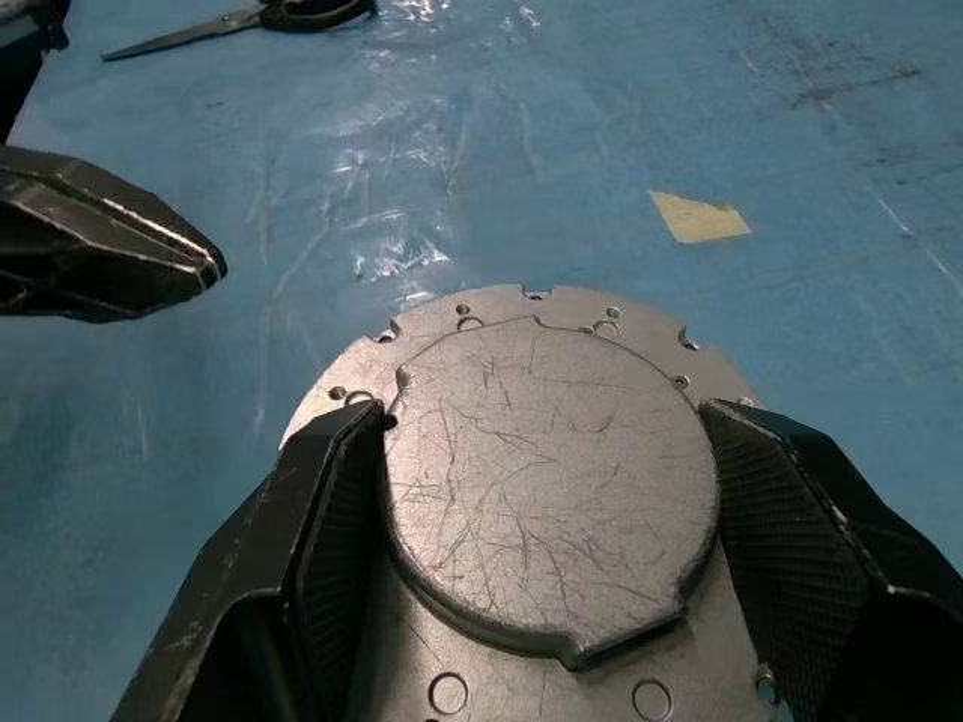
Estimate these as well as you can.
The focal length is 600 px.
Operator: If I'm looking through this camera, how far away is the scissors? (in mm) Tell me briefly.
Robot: It's about 314 millimeters away.
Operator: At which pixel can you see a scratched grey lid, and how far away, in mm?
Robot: <548, 482>, 90 millimeters
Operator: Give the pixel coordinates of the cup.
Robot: No cup in view, so I can't say.
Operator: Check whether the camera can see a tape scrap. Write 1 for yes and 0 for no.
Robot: 1
